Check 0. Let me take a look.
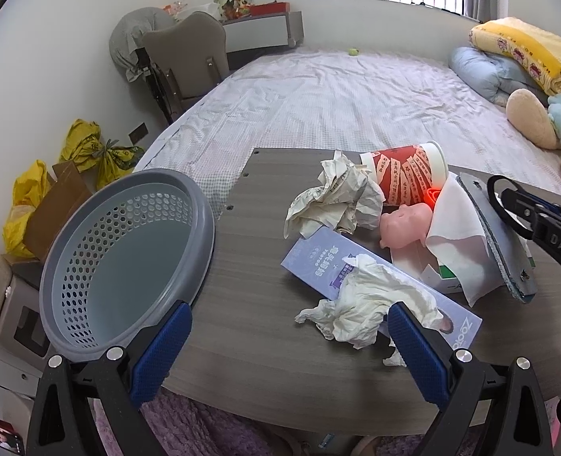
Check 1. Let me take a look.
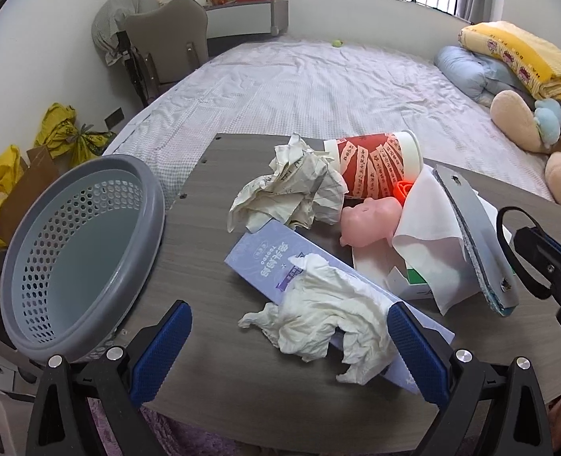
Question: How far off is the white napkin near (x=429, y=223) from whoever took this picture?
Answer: about 14.8 cm

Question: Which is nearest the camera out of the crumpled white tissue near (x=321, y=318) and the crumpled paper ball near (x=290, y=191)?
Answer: the crumpled white tissue

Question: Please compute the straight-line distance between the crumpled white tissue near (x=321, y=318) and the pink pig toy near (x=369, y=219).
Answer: about 8.0 cm

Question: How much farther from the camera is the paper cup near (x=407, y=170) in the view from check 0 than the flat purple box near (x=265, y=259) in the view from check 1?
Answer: 4.2 cm

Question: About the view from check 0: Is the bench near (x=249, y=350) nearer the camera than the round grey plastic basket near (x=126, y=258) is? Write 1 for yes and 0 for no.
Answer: 1

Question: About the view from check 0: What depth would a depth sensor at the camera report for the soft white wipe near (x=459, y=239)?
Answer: about 15.5 cm

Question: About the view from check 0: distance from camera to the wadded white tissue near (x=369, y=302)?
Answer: about 13.4 cm

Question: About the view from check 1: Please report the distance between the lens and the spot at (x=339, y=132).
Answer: about 46.8 cm

